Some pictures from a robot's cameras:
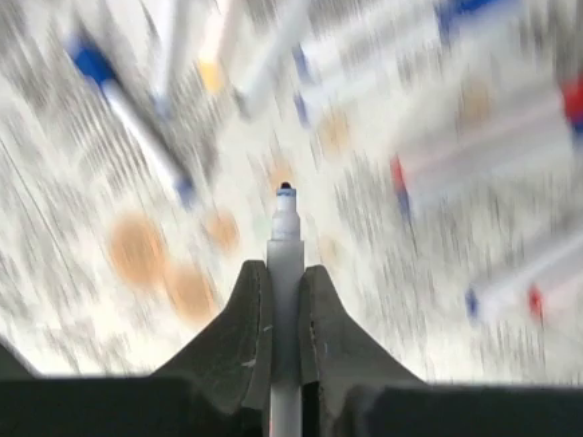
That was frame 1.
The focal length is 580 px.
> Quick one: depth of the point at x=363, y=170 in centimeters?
25.9 cm
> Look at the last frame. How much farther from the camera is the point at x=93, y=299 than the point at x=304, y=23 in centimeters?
7.5 cm
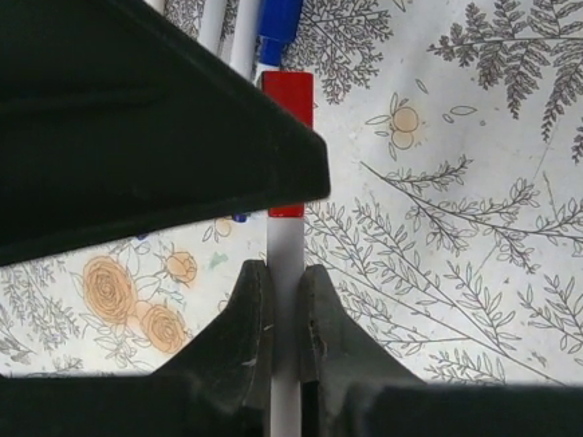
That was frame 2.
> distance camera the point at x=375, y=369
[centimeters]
8.2 cm
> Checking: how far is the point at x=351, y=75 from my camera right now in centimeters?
23.1 cm
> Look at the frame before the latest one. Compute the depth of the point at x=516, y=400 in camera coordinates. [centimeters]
3.4 cm
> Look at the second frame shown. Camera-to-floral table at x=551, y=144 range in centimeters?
20.2 cm
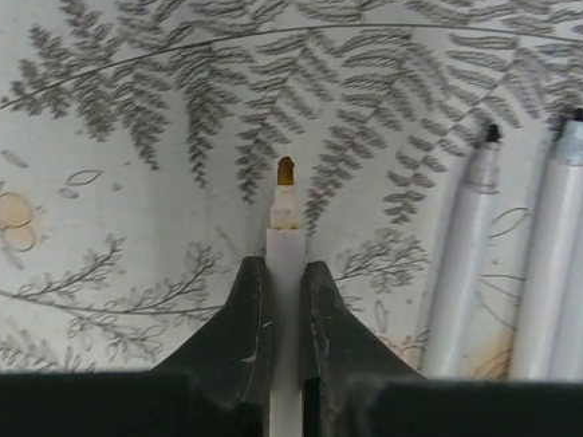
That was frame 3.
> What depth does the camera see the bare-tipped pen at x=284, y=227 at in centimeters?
14.2 cm
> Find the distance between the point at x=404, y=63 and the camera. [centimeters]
13.8 cm
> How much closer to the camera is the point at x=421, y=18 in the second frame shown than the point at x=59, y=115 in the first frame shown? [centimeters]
11.9 cm
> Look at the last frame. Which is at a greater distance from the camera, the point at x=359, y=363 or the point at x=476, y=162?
The point at x=476, y=162
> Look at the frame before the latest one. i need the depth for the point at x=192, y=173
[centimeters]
10.7 cm
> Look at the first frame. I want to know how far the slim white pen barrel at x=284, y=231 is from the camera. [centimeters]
13.1 cm
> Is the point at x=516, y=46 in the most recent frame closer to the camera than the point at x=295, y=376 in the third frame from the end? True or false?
False
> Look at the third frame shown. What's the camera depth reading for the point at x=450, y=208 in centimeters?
15.0 cm
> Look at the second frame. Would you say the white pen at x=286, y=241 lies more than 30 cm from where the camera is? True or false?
False
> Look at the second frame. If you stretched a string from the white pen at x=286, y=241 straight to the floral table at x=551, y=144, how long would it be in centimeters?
11.9 cm
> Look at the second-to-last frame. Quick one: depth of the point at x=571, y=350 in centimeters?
21.4 cm
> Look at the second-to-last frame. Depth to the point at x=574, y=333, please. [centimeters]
21.2 cm
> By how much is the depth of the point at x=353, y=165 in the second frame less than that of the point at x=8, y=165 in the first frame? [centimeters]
11.5 cm
